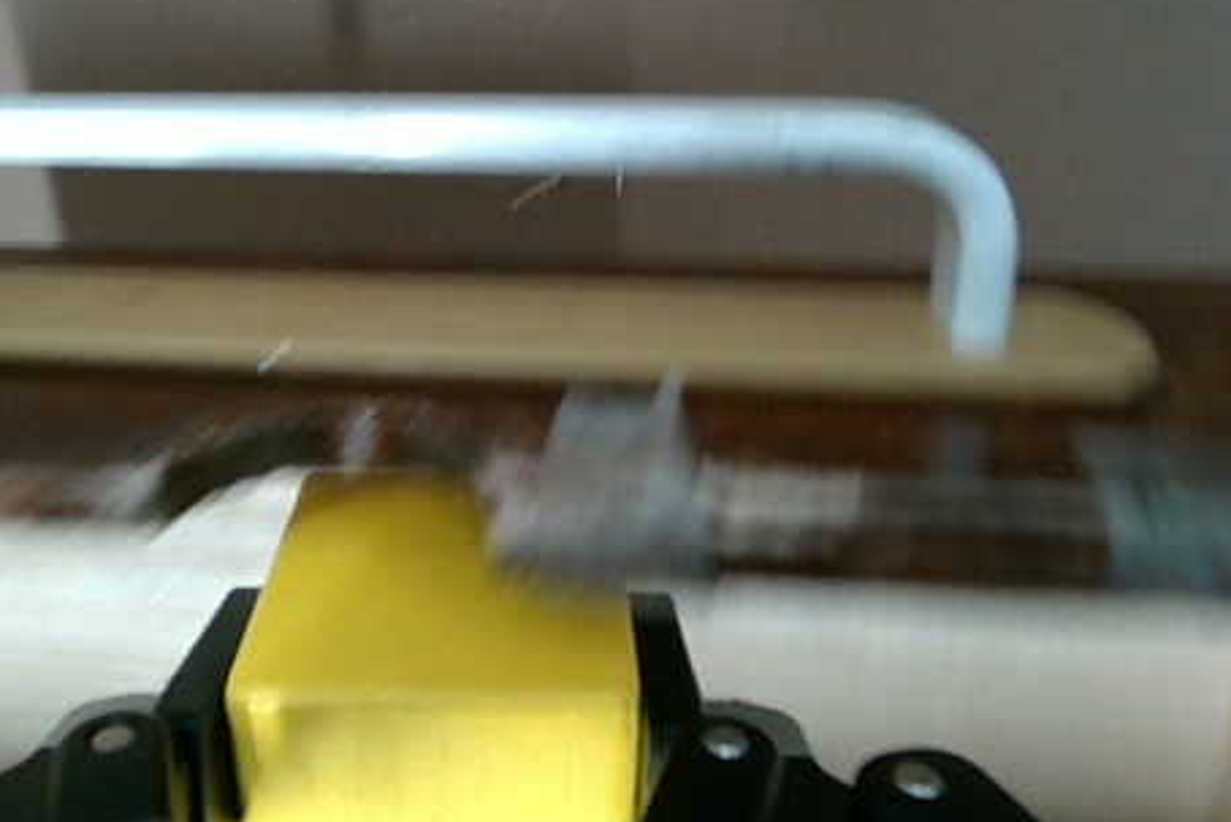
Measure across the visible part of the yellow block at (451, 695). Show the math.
Real size ≈ 4.7 cm
Opposite edges: (226, 695), (638, 695)
Size in the image = 638 - 226 = 412 px
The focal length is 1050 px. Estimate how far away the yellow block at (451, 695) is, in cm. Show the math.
Depth = focal length · real size / size in the image = 1050 · 4.7 / 412 = 12.0 cm
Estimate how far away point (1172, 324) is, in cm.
15.0
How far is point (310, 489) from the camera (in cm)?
14.9
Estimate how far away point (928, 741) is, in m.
0.356
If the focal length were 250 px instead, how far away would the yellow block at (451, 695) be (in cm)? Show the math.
Depth = focal length · real size / size in the image = 250 · 4.7 / 412 = 2.9 cm
